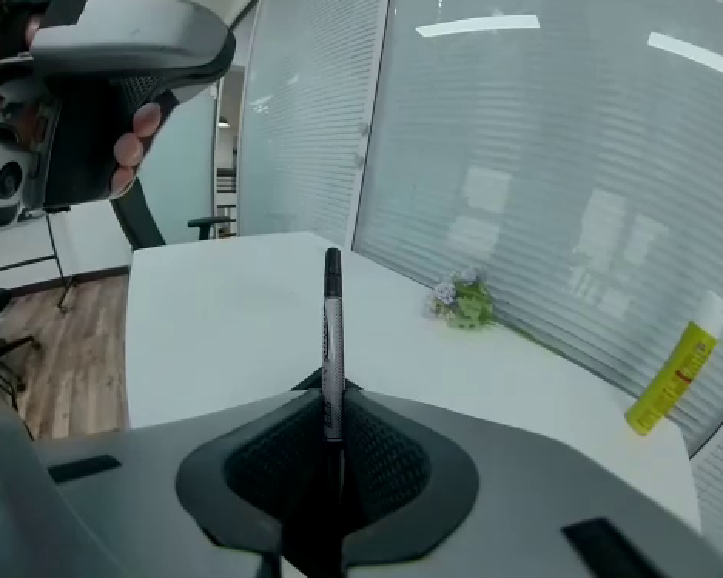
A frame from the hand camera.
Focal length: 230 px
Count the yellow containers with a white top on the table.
One
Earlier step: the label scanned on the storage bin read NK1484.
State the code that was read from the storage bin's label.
NK1484
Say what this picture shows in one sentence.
A gripper holds an upright marker in front of a white table, with flowers and a yellow container on the table beside a glass wall.
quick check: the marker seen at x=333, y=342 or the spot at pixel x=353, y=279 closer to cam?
I'd say the marker seen at x=333, y=342.
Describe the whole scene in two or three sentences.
A white table stands beside glass panels with blinds in what looks like an office, with a wood-look floor to the left. A gripper in the foreground holds a dark-capped marker upright, while a hand holds another grey and black device at the upper left. A small bunch of pale purple flowers with green leaves and a yellow container with a white top are on the table.
